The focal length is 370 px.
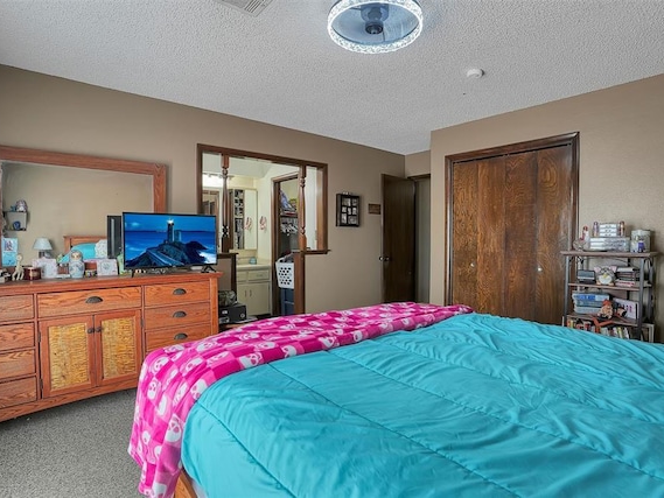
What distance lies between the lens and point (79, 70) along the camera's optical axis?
2808mm

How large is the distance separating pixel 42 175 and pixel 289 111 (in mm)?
2139

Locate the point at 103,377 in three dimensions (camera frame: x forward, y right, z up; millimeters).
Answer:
(2641, -1614, -908)

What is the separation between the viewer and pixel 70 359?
2518 millimetres

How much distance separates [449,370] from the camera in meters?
1.26

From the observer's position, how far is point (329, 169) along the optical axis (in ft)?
15.3

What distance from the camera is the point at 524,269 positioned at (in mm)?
3657

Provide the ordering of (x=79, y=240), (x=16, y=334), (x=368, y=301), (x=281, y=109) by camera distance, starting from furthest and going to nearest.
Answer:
(x=368, y=301) > (x=281, y=109) > (x=79, y=240) > (x=16, y=334)

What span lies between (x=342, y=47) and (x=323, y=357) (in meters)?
1.93

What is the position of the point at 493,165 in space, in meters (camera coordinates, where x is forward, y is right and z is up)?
(3.89, 1.73, 0.90)

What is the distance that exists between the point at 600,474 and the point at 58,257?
3.45m

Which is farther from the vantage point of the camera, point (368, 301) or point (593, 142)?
point (368, 301)

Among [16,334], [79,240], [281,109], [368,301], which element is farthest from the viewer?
[368,301]

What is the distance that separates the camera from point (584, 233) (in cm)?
321

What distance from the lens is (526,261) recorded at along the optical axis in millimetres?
3641

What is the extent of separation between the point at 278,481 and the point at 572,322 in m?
3.09

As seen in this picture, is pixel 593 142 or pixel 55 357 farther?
pixel 593 142

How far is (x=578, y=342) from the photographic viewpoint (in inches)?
62.6

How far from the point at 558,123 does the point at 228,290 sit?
3.60 meters

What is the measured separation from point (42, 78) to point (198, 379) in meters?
3.00

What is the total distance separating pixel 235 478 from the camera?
893mm

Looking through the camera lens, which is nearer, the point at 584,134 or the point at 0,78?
the point at 0,78

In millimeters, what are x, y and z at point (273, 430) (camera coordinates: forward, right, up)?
(879, -138, -434)
